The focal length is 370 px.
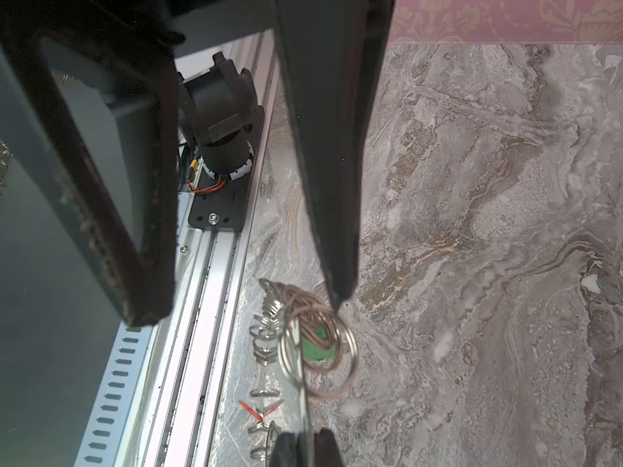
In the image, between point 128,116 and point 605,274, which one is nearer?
point 128,116

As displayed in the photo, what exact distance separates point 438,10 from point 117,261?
708 mm

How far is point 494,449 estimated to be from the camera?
13.32 inches

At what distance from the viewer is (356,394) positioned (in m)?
0.367

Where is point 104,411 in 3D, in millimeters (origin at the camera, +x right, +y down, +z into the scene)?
(-214, 173, 372)

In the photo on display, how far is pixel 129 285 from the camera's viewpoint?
8.2cm

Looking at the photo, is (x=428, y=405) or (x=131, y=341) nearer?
(x=428, y=405)

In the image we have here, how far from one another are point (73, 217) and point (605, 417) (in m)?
0.453

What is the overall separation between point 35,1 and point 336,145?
6.8cm

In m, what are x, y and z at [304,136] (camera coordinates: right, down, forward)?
(-0.001, -0.015, 0.064)

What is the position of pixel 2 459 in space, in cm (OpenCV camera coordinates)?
(-30.8, 21.1, 35.5)

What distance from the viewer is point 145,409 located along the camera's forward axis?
371 millimetres

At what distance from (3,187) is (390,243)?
1.780 ft

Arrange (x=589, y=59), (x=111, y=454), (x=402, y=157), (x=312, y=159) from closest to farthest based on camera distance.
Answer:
(x=312, y=159) < (x=111, y=454) < (x=402, y=157) < (x=589, y=59)

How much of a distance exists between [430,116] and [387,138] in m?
0.074

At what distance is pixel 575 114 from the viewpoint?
20.45 inches

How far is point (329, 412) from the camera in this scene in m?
0.361

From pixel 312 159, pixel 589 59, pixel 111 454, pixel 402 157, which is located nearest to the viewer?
pixel 312 159

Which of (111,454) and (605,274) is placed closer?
(111,454)

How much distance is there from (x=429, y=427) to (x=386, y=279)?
146 mm

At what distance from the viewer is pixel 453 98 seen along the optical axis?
0.547m

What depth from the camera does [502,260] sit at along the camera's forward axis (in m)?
0.426

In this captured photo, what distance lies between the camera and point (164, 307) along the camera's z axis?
0.093 meters
